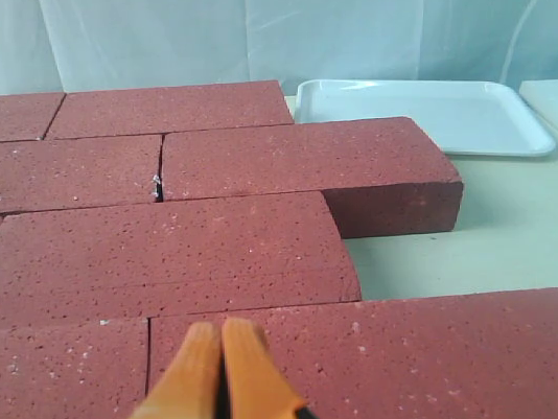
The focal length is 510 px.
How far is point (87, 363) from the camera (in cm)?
26.7
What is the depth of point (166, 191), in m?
0.40
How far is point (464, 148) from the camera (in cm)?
51.3
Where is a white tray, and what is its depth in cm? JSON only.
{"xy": [470, 118], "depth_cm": 58.6}
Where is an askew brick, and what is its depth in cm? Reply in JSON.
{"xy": [242, 103], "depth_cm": 52.9}
